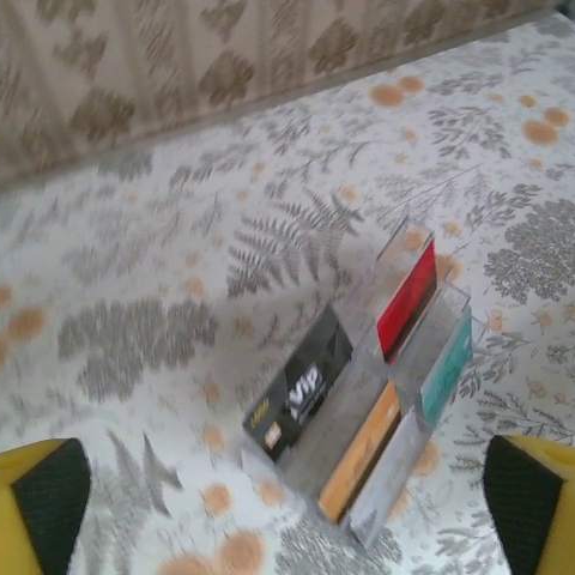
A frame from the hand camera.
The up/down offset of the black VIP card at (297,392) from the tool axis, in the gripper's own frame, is 10 centimeters down.
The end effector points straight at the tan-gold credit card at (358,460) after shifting 5 centimeters right and 14 centimeters down.
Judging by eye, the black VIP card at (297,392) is 27 centimeters from the camera.
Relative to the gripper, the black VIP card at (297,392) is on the right.
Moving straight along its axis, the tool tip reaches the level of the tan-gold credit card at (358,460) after 14 centimeters.
